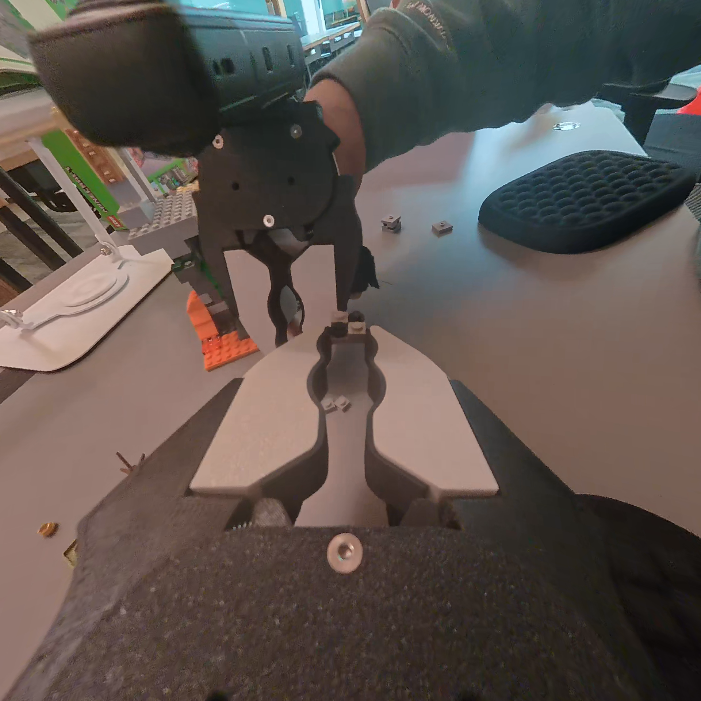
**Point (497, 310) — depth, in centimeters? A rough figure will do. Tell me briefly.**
The camera is separated from point (497, 310) by 23 cm.

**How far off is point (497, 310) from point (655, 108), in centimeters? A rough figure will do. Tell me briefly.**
The Euclidean distance from point (655, 108) to point (497, 310) measures 85 cm.

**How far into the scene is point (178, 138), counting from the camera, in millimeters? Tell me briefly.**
Point (178, 138) lies at roughly 78 mm from the camera.

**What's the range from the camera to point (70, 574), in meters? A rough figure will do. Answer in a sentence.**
Seen from the camera, point (70, 574) lies at a depth of 0.16 m.

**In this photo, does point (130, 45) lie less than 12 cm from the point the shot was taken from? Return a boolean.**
True

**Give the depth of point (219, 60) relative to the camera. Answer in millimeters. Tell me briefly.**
Point (219, 60) lies at roughly 78 mm from the camera.

